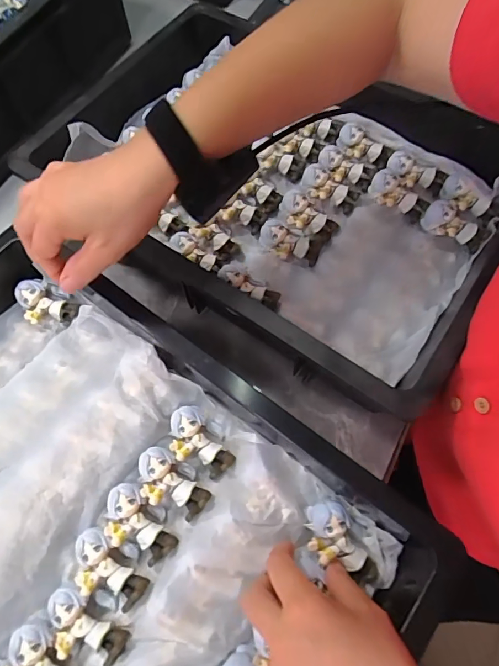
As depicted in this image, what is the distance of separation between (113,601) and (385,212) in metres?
0.425

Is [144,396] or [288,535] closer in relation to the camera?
[288,535]

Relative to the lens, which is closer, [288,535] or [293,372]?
[288,535]

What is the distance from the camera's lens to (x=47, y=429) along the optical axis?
353 millimetres

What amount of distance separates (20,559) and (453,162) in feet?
1.675

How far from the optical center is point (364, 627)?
24.2 cm

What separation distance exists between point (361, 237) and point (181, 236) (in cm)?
18.1

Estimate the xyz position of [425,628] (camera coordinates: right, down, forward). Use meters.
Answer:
(0.113, 0.189, 0.272)

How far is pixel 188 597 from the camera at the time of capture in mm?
295

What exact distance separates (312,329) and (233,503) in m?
0.171

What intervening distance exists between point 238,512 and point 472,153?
40.9 cm

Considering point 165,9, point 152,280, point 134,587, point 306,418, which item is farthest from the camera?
point 165,9

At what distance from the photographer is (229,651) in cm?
29.0

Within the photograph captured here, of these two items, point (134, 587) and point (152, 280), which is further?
point (152, 280)

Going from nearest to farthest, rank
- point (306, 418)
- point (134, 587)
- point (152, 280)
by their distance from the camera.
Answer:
point (134, 587) < point (306, 418) < point (152, 280)

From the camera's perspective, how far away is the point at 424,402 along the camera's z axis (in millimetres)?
313

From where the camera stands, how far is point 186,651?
0.929 ft

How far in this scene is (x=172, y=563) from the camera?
30.7 cm

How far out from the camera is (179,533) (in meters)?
0.326

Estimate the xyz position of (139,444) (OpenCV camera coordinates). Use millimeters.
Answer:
(-89, 91, 344)

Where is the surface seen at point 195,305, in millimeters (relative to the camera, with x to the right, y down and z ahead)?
(-55, -29, 434)

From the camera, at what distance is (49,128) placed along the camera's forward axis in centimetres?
43.5

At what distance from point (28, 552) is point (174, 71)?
519 mm
